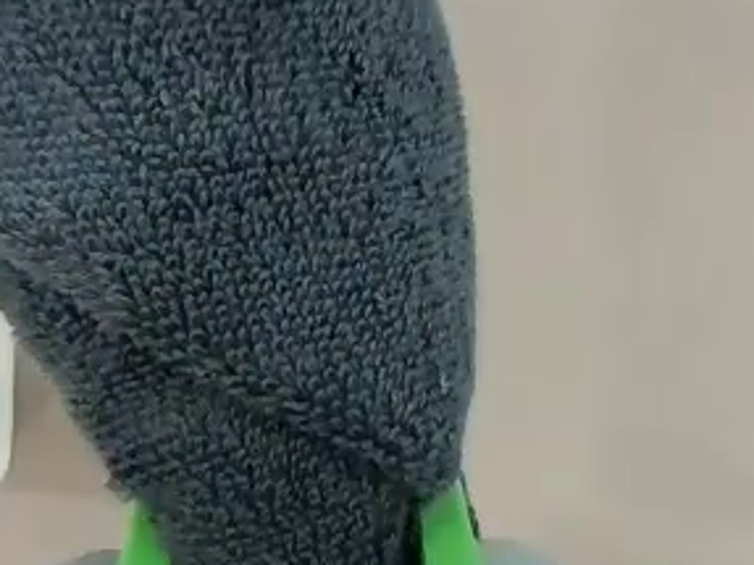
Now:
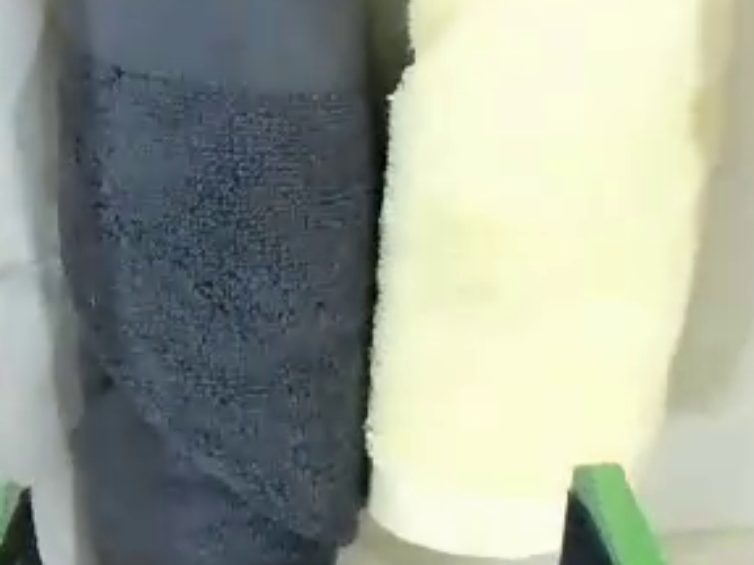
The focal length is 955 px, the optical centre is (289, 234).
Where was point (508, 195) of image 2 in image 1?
out of view
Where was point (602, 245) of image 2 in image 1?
out of view
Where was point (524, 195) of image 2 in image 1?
out of view
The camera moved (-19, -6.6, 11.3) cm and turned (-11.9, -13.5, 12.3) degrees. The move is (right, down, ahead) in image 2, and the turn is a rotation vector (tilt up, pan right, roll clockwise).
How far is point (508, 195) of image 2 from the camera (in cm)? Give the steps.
In image 1: out of view, so can't triangulate
Depth ≈ 19.1 cm
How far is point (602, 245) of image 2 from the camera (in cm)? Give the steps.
In image 1: out of view, so can't triangulate
Depth ≈ 18.8 cm
